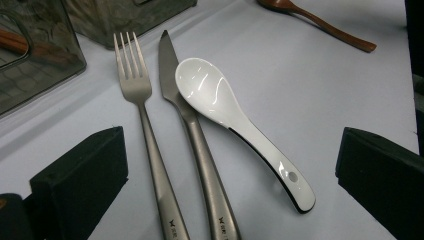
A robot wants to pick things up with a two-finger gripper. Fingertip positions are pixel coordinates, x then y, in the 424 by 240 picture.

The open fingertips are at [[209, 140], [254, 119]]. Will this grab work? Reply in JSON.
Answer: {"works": true}

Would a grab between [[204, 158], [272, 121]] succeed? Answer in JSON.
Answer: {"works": true}

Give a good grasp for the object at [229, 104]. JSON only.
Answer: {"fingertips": [[208, 144], [258, 122]]}

